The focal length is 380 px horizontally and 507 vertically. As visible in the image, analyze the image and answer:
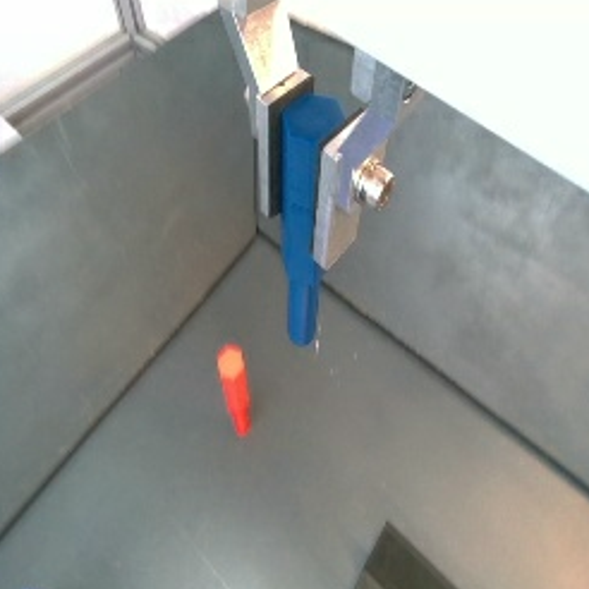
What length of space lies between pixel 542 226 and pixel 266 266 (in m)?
0.30

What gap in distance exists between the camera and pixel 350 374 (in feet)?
1.37

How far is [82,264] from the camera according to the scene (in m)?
0.37

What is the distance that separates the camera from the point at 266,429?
38.8 cm

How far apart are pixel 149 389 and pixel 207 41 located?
12.47 inches

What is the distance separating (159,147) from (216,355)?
18.9cm

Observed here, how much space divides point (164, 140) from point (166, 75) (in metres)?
0.06

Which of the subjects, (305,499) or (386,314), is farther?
(386,314)

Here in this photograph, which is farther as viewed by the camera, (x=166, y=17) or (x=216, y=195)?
(x=166, y=17)

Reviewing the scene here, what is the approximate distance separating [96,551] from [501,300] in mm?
424

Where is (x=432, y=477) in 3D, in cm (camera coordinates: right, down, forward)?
(13.4, 13.4, 36.8)

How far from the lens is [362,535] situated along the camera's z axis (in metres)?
0.34

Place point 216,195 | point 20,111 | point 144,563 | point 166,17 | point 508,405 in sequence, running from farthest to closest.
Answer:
point 166,17 → point 20,111 → point 216,195 → point 508,405 → point 144,563

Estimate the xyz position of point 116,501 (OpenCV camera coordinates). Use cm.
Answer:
(-17.1, 15.0, 35.2)

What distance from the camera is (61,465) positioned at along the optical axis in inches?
14.27

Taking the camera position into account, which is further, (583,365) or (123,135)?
(123,135)

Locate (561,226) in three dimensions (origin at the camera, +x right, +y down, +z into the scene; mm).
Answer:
(220, -42, 314)

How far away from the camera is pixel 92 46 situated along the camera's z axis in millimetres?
767

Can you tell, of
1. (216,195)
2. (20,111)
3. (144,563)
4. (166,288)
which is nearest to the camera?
(144,563)

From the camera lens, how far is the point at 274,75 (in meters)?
0.13

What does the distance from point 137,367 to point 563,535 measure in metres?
0.44

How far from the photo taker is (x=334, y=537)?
34.2cm

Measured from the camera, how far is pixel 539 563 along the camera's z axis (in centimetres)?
33.6
